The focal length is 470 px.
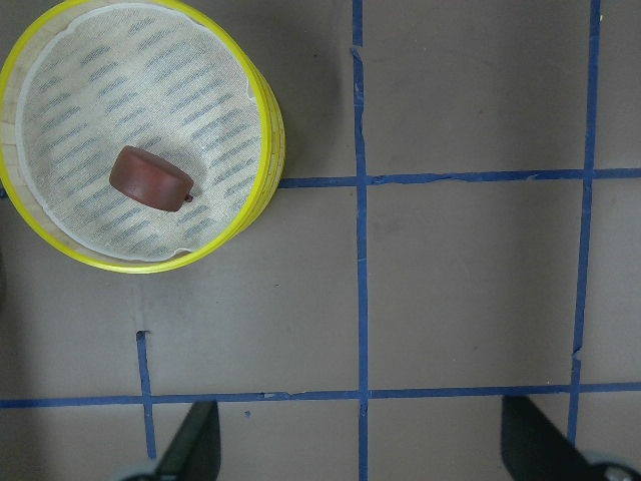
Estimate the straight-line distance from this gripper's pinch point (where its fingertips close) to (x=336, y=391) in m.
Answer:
0.381

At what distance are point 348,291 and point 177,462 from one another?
40.0 centimetres

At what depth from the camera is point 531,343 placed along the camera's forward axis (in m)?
0.514

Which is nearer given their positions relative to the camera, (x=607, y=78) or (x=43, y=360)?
(x=607, y=78)

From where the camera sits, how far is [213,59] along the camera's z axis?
0.383 metres

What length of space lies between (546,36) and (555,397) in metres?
0.387

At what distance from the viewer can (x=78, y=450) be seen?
21.20 inches

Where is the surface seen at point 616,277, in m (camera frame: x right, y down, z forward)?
(0.317, 0.039, 0.501)

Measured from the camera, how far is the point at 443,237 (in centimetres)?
49.6

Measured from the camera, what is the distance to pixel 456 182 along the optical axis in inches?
19.19

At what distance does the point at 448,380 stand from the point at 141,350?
0.343 meters

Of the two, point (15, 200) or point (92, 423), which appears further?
point (92, 423)

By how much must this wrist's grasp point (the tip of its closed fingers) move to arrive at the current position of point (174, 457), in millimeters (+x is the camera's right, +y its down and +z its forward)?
(-48, -5, -47)

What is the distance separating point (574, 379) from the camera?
0.519 m

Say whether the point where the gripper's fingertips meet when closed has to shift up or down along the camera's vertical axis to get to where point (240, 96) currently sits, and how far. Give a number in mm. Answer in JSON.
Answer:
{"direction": "up", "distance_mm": 178}

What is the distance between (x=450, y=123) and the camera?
0.478 m

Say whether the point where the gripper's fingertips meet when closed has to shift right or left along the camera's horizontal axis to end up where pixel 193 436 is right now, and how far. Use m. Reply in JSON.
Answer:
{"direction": "left", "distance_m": 0.045}

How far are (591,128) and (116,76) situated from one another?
458 millimetres

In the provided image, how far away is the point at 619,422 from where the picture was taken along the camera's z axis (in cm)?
52.7

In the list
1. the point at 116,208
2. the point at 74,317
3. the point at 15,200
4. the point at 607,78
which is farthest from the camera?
the point at 74,317

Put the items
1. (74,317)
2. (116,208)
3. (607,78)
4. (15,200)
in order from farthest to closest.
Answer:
(74,317) → (607,78) → (116,208) → (15,200)

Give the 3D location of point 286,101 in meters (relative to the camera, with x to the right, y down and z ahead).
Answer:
(-0.036, -0.142, 0.475)

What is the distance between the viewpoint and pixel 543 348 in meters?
0.514

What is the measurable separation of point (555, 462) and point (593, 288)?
0.459m

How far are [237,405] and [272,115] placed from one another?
0.326m

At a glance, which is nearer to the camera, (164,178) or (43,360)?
(164,178)

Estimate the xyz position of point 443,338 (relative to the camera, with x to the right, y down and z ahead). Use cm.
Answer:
(13.3, 10.8, 51.4)
